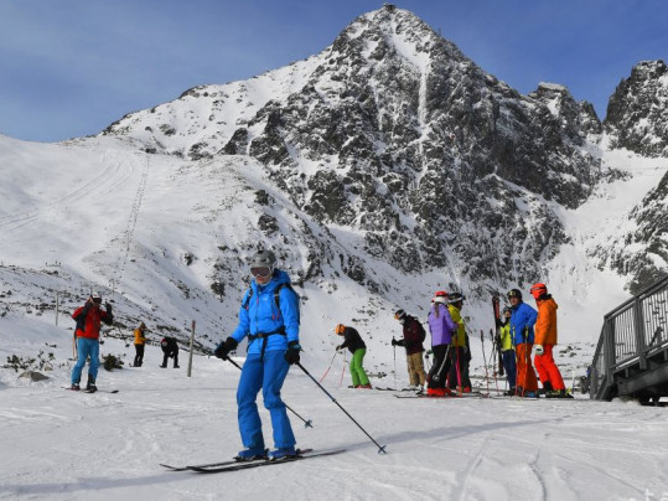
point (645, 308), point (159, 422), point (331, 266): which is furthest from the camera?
point (331, 266)

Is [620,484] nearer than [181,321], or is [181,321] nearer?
[620,484]

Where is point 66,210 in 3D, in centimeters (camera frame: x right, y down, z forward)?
(-2671, -401, 6184)

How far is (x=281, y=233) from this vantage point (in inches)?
2822

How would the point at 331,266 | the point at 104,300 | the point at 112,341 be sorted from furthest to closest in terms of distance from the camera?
the point at 331,266 > the point at 104,300 > the point at 112,341

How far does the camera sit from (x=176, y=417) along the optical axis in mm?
8983

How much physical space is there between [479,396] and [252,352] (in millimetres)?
7994

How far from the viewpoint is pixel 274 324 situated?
594 centimetres

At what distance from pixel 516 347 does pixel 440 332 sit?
96.7 inches

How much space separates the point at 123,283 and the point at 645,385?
40.6m

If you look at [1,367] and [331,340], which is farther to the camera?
[331,340]

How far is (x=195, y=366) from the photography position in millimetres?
22858

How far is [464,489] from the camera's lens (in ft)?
13.7

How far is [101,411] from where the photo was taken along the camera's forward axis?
9510 mm

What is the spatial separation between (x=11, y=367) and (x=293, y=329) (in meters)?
12.2

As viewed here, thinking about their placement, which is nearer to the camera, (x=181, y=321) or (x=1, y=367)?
(x=1, y=367)

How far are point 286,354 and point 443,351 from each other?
7028 millimetres

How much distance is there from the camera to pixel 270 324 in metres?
5.95

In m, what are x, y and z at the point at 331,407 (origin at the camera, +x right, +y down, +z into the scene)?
(-0.04, 2.62, 10.34)

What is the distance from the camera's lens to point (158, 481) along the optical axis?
4668 millimetres

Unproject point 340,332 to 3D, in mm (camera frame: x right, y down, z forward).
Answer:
(149, 2000, 15039)

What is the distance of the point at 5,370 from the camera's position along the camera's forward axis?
1489cm

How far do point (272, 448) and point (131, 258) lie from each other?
47701 mm
